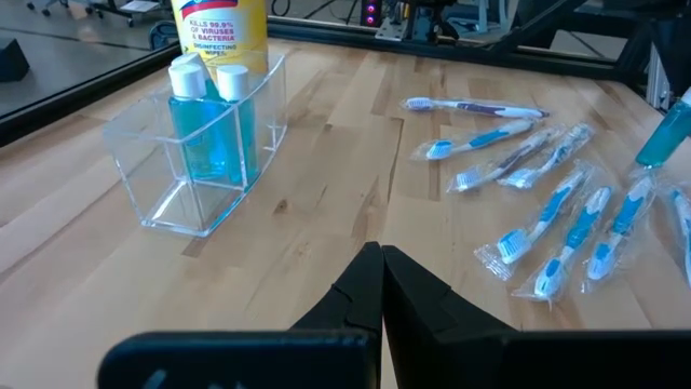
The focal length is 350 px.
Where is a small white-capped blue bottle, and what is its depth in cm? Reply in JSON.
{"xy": [231, 74], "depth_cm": 24.9}
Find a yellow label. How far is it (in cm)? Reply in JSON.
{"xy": [221, 25], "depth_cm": 39.1}
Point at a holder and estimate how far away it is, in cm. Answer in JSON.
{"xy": [174, 179], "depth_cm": 29.8}
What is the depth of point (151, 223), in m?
0.255
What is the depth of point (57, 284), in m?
0.210
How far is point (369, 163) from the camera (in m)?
0.341
